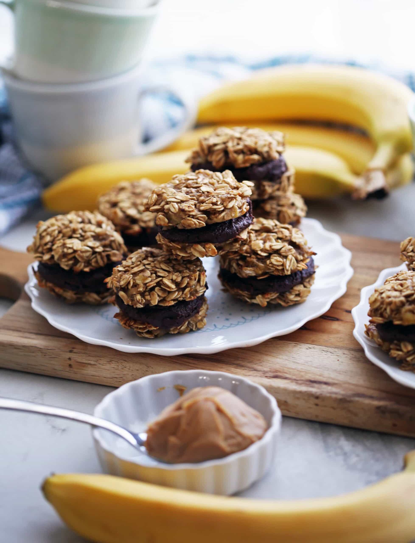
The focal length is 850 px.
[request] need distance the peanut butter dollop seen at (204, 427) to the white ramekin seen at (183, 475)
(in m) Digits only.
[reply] 0.025
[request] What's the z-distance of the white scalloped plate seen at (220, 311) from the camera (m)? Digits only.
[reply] 0.530
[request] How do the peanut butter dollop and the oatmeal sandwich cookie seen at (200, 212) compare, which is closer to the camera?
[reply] peanut butter dollop
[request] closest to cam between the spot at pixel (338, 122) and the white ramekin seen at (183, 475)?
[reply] white ramekin seen at (183, 475)
